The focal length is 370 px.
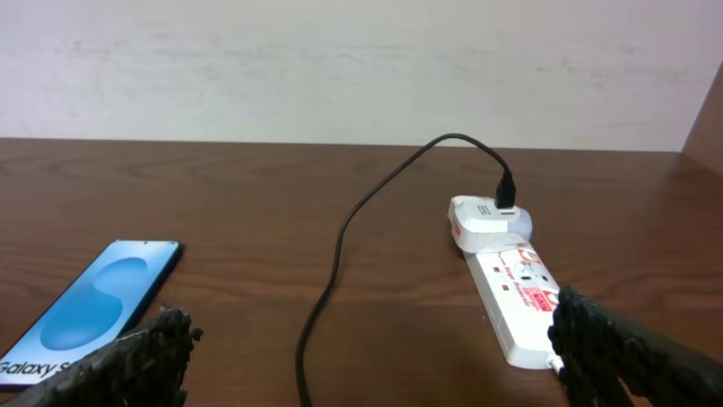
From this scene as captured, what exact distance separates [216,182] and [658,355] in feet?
1.630

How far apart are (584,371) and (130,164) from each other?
60.1 cm

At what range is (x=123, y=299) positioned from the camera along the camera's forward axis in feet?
0.992

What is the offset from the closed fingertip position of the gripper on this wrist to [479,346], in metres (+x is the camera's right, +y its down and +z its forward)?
(0.094, 0.077, 0.187)

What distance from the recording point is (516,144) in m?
0.608

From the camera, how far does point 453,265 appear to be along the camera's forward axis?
361 mm

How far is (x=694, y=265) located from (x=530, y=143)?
29.3 centimetres

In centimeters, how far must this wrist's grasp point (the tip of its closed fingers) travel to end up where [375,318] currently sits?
21.8

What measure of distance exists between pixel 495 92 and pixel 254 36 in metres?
0.370

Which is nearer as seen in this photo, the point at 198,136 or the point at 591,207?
the point at 591,207

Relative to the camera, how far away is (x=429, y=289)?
1.087ft

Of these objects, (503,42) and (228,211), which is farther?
(503,42)

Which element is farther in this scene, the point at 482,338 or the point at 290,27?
the point at 290,27

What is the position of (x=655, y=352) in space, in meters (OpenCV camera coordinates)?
(0.052, 0.026, 0.063)

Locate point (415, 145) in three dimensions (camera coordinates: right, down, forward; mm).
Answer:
(95, -94, 611)

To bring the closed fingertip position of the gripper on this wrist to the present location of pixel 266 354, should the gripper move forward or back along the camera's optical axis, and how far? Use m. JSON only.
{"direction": "forward", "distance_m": 0.177}

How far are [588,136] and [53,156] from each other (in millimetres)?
843

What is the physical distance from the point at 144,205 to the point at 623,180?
2.128 ft

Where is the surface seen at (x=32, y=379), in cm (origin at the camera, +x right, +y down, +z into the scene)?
(-21.7, 11.8, 24.2)

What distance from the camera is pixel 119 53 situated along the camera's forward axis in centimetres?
54.2

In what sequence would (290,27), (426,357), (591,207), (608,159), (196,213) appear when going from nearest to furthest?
(426,357) → (196,213) → (591,207) → (290,27) → (608,159)

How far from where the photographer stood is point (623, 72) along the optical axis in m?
0.547

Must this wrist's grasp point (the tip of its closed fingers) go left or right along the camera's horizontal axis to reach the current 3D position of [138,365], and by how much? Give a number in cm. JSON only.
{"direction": "left", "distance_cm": 4.4}

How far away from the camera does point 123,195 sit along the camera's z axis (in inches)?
18.18

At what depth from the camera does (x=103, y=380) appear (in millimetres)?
65

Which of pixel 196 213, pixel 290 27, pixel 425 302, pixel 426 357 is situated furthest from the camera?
pixel 290 27

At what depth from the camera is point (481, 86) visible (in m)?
0.560
